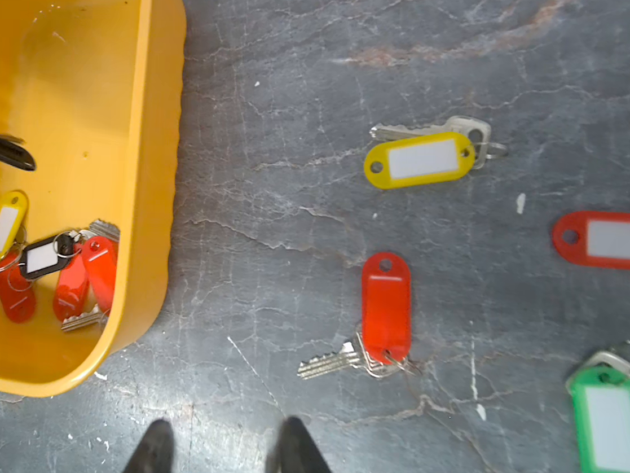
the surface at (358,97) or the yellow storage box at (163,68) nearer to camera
yellow storage box at (163,68)

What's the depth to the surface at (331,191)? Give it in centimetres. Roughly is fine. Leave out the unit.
21

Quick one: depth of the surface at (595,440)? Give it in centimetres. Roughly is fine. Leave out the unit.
19

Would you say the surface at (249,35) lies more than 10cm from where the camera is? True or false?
True.

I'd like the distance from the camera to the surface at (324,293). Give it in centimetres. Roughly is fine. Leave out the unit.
21

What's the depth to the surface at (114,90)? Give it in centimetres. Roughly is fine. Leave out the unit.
23

